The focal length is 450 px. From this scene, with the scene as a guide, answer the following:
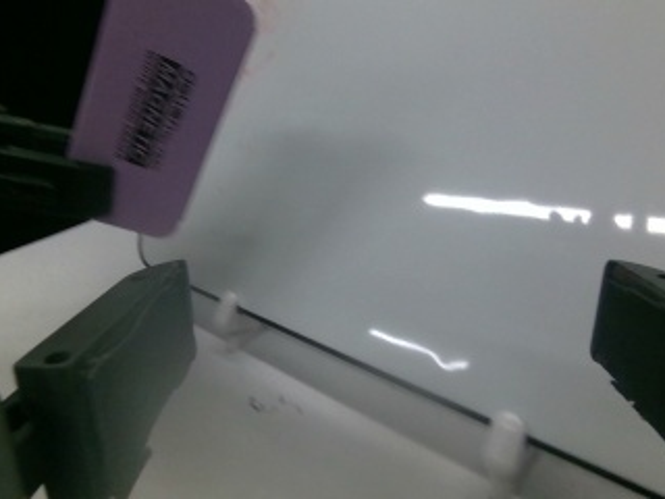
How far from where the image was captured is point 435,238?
0.201 m

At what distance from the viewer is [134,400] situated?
7.1cm

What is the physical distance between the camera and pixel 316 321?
9.08 inches

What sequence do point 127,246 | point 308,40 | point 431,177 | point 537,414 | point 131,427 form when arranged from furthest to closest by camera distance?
point 127,246, point 308,40, point 431,177, point 537,414, point 131,427

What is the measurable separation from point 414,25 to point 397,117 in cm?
5.3

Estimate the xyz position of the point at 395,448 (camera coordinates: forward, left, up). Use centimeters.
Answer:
(20.0, -2.8, -8.8)

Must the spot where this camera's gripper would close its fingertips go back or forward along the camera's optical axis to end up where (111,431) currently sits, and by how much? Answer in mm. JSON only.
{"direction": "back", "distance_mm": 47}

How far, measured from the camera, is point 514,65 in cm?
19.8

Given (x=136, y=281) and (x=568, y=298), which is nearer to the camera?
(x=136, y=281)

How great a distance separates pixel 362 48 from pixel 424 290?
146 millimetres

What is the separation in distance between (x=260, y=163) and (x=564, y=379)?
205 millimetres

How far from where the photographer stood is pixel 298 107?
276mm

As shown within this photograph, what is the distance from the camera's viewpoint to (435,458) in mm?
192

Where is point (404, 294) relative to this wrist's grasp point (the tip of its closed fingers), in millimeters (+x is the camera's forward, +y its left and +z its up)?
(93, -19, -14)

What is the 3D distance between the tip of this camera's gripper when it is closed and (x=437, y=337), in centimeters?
9.0

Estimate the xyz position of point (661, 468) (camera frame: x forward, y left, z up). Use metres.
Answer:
(0.139, -0.105, -0.070)

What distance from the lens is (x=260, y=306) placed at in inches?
10.08

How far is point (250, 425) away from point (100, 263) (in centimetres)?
26.7

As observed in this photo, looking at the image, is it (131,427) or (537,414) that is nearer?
(131,427)

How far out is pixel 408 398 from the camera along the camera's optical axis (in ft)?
0.733

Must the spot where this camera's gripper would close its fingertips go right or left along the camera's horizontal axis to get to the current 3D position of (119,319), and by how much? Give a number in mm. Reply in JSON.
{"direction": "left", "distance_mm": 46}

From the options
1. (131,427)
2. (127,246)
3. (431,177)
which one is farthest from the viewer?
(127,246)

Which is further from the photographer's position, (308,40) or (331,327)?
(308,40)

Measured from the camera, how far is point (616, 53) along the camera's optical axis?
0.569ft

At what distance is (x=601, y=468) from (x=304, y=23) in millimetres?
286

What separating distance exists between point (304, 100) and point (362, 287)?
0.126m

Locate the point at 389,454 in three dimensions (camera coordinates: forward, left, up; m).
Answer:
(0.197, -0.025, -0.090)
